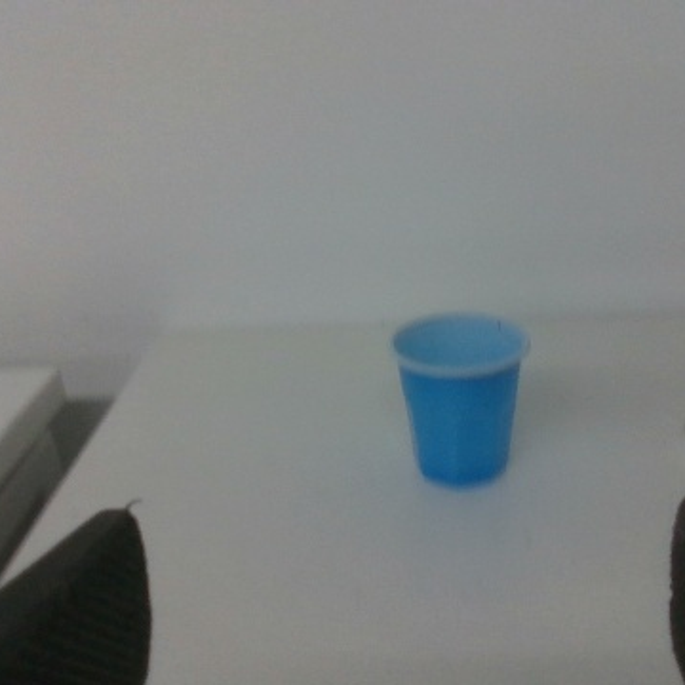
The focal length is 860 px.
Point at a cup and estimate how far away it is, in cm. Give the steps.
Pixel: (461, 351)
Edges: (460, 314), (460, 486)
Size in the image = 486 − 314 = 172 px
Actual size ≈ 9.2 cm
Depth = focal length × actual size / size in the image = 860 × 9.2 / 172 = 46.0 cm
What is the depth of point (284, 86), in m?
0.578
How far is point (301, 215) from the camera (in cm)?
61.9
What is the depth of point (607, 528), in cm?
40.8
